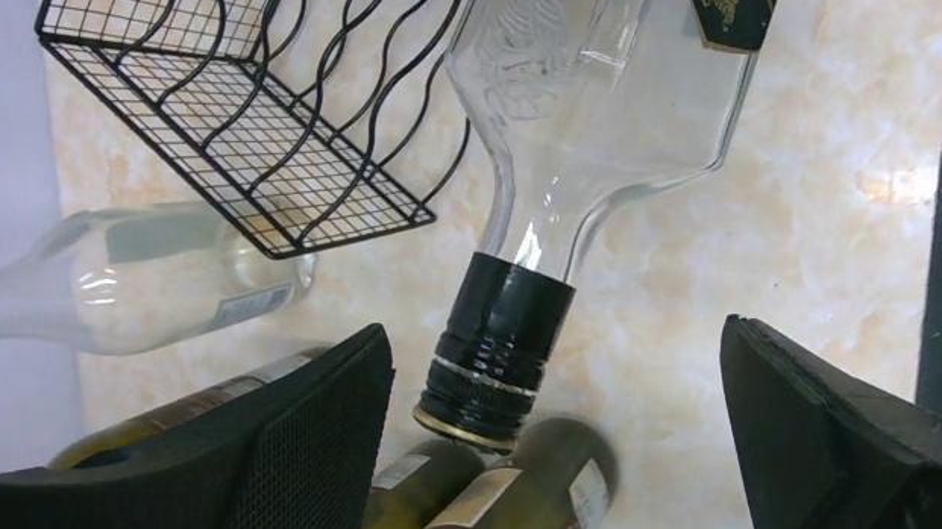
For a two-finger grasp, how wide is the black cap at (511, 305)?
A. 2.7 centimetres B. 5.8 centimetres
A. 2.7 centimetres
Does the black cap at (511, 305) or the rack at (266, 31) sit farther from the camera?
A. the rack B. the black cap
A. the rack
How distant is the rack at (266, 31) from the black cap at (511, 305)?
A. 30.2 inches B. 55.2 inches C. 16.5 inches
C. 16.5 inches
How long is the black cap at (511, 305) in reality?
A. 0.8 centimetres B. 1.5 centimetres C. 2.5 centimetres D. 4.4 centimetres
D. 4.4 centimetres
